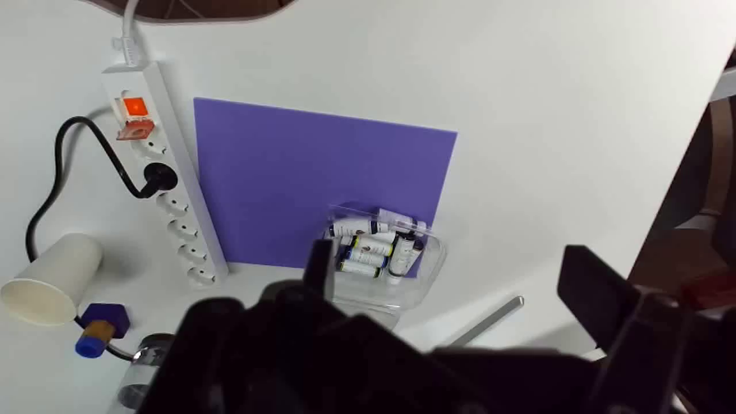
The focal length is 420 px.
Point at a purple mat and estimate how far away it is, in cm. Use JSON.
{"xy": [310, 167], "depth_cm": 56.9}
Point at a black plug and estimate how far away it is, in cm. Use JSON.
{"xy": [160, 176], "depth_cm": 51.0}
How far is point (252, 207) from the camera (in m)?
0.603
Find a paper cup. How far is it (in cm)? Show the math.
Pixel: (54, 279)
Endpoints: (38, 258), (77, 307)
Apparent span = √((77 − 38)² + (307 − 258)²) = 63 px
True span ≈ 8.5 cm
Distance = focal length × true span ÷ apparent span = 420 × 8.5 ÷ 63 = 56.7 cm
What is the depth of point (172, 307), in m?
0.714
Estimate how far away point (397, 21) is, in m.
0.470
